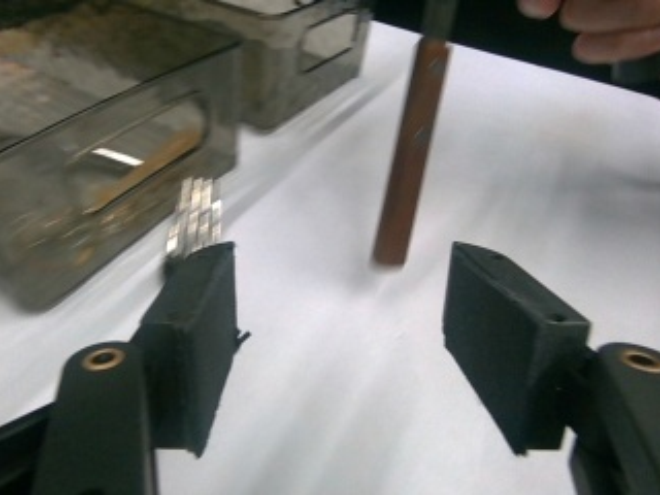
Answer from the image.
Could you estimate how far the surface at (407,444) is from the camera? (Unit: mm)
The surface at (407,444) appears at a camera distance of 173 mm.

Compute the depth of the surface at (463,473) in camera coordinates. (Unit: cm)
Measured from the camera, the surface at (463,473) is 16.9 cm away.

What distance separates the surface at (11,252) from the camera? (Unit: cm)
From the viewpoint of this photo, the surface at (11,252) is 16.0 cm away.

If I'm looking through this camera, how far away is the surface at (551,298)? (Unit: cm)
The surface at (551,298) appears at a camera distance of 7.8 cm.

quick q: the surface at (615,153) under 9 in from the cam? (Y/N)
N.

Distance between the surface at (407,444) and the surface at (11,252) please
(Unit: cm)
A string stretched from the surface at (407,444) to the surface at (11,252) would measure 16.7 cm.

